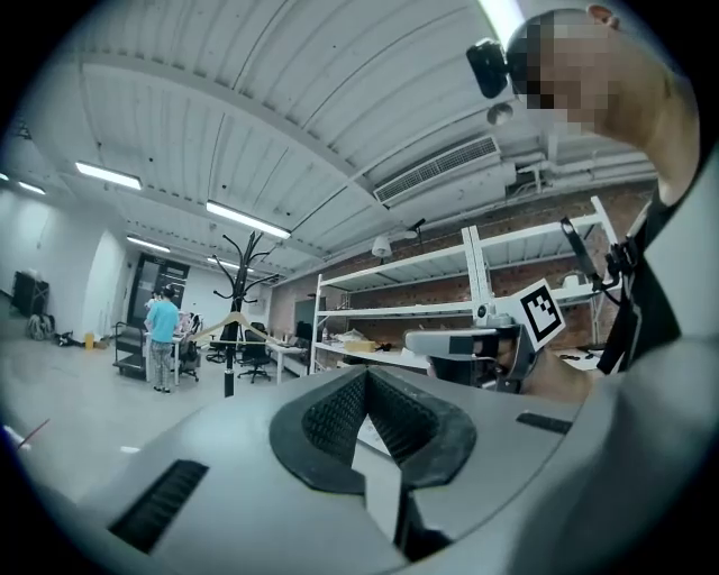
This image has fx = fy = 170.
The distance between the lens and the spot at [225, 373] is 66.9 centimeters.
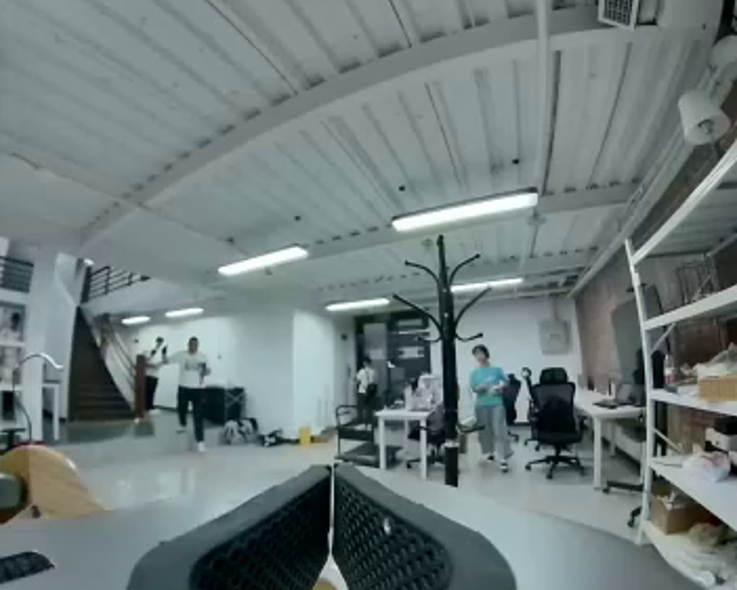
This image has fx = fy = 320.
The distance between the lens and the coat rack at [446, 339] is 115.2 centimeters.
